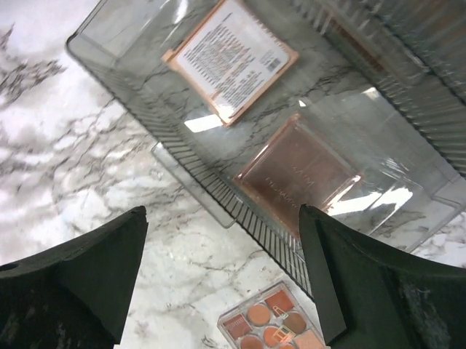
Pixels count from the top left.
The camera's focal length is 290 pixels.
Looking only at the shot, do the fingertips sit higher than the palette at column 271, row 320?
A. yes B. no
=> A
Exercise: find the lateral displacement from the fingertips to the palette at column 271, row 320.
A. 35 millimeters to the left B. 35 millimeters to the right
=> B
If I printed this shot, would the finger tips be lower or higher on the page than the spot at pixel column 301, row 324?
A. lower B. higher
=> B
